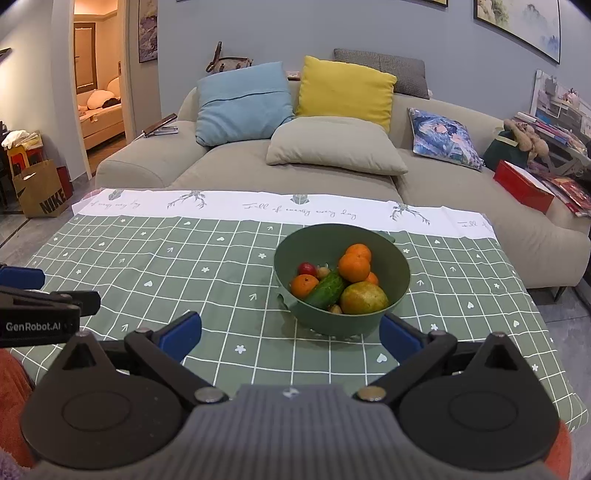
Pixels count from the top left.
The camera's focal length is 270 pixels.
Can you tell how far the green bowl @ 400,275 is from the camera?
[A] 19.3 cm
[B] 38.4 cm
B
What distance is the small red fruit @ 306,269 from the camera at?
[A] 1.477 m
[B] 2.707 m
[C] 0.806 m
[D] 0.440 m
D
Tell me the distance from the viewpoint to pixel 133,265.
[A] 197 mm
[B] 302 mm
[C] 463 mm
C
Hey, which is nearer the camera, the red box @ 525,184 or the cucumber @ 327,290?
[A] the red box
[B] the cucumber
B
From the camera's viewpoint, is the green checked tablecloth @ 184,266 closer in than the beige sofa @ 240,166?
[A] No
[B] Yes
B
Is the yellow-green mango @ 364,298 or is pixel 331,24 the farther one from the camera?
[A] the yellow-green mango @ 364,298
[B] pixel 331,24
B
